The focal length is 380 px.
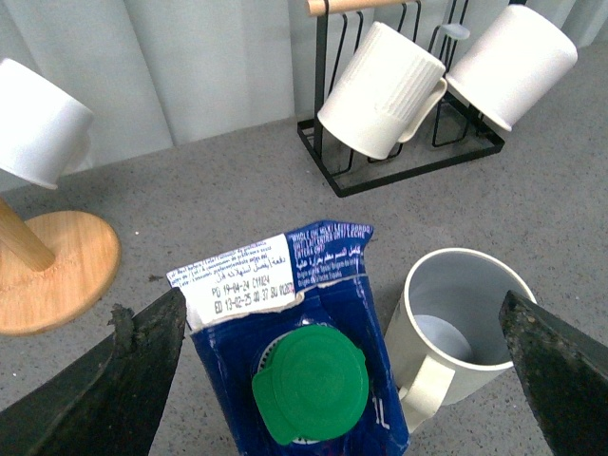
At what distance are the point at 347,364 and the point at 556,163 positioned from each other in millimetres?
478

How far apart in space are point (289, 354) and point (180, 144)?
425 millimetres

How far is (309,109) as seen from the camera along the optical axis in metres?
0.54

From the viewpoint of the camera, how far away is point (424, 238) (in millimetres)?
382

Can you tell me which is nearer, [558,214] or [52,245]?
[52,245]

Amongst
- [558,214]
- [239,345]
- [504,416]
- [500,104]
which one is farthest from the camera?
[558,214]

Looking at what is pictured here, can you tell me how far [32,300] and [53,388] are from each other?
12.65 inches

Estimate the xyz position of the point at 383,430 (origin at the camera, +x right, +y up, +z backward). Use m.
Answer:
(0.024, -0.060, -0.114)

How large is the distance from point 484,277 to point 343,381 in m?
0.19

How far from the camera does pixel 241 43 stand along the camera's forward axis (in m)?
0.41

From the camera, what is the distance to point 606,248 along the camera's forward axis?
0.38m

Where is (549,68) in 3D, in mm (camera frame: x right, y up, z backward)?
(231, 155, -353)

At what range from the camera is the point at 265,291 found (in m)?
0.11

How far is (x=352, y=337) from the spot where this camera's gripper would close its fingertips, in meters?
0.02

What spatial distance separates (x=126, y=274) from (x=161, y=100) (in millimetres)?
208

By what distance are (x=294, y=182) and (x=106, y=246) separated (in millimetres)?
205

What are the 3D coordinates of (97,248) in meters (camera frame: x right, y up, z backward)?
(-0.196, -0.014, -0.358)

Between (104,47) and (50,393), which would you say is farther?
(104,47)

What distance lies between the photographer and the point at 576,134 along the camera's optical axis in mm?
499

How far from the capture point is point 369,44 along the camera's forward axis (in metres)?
0.32

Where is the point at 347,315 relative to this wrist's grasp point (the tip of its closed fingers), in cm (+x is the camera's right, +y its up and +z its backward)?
(0.3, -0.7, -1.4)

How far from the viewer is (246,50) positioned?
424 millimetres

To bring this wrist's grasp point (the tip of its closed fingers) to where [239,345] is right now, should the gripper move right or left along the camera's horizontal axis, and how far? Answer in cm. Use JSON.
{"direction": "left", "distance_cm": 2.9}

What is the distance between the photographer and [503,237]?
0.38m

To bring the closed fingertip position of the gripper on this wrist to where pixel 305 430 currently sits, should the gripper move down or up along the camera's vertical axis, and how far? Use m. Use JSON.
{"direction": "down", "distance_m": 0.034}

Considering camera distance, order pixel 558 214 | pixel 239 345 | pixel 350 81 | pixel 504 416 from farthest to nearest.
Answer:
pixel 558 214 > pixel 350 81 > pixel 504 416 > pixel 239 345

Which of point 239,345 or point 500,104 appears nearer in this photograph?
point 239,345
